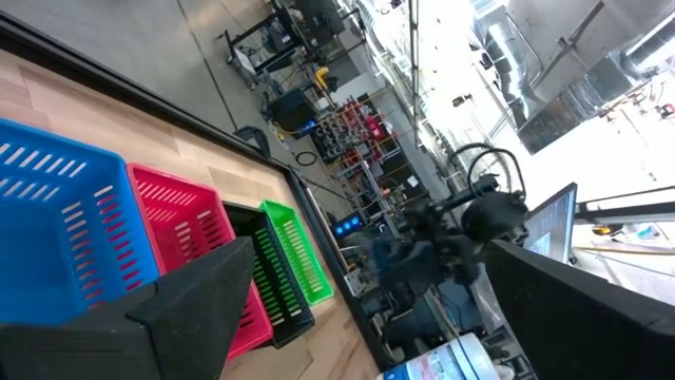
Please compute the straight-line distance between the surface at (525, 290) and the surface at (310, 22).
3.04 m
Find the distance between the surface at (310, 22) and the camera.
2.77 m
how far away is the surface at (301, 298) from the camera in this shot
0.42 m
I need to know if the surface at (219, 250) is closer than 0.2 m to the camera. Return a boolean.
true
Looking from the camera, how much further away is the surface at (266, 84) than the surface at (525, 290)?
2.95 m
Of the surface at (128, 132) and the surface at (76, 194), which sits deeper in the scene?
the surface at (128, 132)
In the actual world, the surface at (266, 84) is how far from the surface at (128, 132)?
2.88 m
